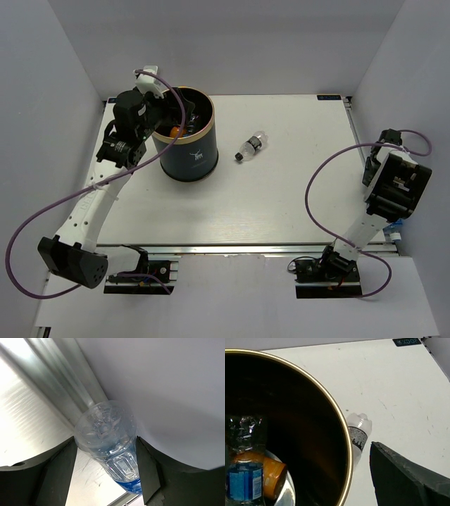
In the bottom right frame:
How far would my fingertips travel in a straight line to get to the bin at (x=338, y=423)?
=> 0.129 metres.
How far would my fingertips travel in a straight line to get to the blue label at (x=245, y=482)?
=> 0.231 metres.
